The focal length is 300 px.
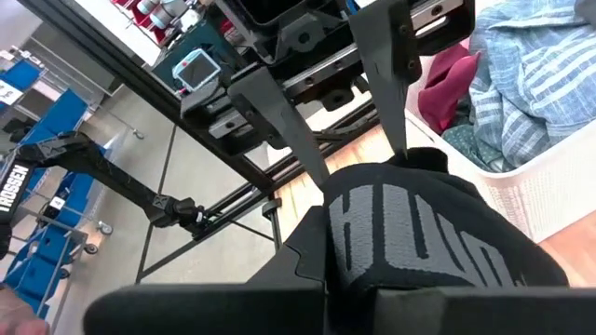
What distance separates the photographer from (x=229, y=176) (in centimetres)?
249.8

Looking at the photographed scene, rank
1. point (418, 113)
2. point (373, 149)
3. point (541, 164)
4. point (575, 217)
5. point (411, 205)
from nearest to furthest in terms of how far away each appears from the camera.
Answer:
1. point (411, 205)
2. point (541, 164)
3. point (575, 217)
4. point (418, 113)
5. point (373, 149)

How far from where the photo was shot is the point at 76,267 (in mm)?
3259

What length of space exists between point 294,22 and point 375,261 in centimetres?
13.5

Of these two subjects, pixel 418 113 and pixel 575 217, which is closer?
pixel 575 217

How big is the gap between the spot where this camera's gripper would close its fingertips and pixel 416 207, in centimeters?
3.5

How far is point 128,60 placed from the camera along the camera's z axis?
52.7cm

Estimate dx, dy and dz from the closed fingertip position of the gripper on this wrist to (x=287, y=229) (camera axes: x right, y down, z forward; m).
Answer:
(-0.038, 0.119, 0.578)

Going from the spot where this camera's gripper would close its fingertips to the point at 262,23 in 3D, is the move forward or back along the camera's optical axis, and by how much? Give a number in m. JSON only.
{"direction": "forward", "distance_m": 0.054}

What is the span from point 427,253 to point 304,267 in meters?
0.03

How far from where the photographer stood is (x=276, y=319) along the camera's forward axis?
3.5 cm

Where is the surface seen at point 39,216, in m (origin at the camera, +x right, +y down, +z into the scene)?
(-2.648, 0.478, 3.026)

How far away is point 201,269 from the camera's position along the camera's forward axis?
2062 millimetres

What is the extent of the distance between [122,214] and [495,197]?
3.78 m

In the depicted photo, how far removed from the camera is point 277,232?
70.4 centimetres

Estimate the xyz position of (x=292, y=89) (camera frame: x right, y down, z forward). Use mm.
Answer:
(-4, -48, 181)

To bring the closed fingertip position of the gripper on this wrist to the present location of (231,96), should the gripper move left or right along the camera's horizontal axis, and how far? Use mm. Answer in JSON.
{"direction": "left", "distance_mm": 50}

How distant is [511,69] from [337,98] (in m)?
0.28

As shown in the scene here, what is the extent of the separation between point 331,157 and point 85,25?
53.0cm

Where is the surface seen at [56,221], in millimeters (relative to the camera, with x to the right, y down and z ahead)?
(-2522, 535, 3081)

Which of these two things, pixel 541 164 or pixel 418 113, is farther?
pixel 418 113

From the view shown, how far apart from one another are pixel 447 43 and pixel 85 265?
3.98m

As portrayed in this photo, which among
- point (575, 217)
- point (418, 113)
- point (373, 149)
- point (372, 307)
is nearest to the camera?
point (372, 307)

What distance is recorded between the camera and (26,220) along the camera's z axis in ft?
10.06

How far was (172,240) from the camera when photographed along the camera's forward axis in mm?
2483

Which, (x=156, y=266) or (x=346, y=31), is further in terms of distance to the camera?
(x=156, y=266)

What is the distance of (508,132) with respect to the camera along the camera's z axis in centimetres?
35.3
